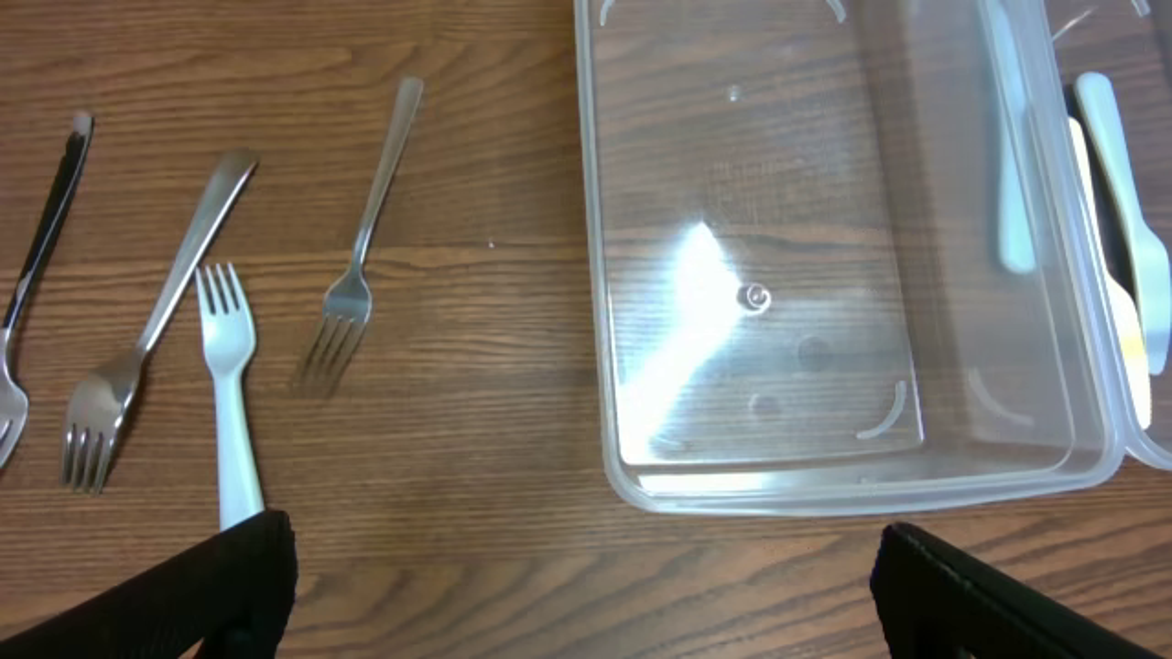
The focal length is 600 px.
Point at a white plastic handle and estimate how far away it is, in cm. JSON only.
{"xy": [1092, 88], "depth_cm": 33.6}
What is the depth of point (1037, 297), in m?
0.236
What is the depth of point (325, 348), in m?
0.299
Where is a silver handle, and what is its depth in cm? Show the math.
Location: (238, 162)
Endpoints: (141, 335), (245, 150)
Span in the image = sqrt((245 - 141)^2 + (335 - 150)^2) = 212 px
True span ≈ 10.9 cm
Distance from the camera = focal length * true span / span in the image = 600 * 10.9 / 212 = 30.8 cm
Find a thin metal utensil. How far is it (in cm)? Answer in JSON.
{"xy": [103, 394], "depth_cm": 28.2}
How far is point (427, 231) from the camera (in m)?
0.314
